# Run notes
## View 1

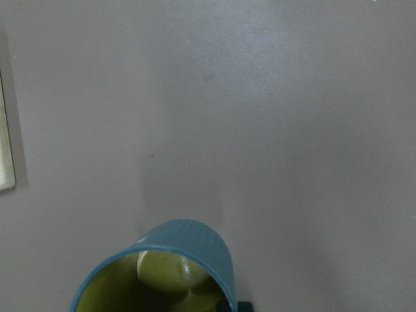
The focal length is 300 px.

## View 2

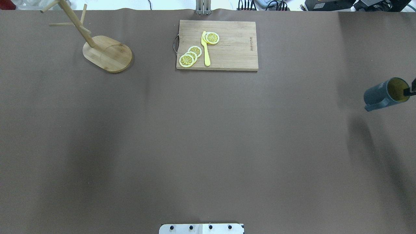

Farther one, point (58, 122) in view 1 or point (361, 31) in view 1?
Point (58, 122) in view 1.

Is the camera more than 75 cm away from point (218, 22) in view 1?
No.

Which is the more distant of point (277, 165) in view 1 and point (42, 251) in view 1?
Point (42, 251) in view 1.

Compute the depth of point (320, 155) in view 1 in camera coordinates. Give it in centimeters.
Approx. 30.7 cm.

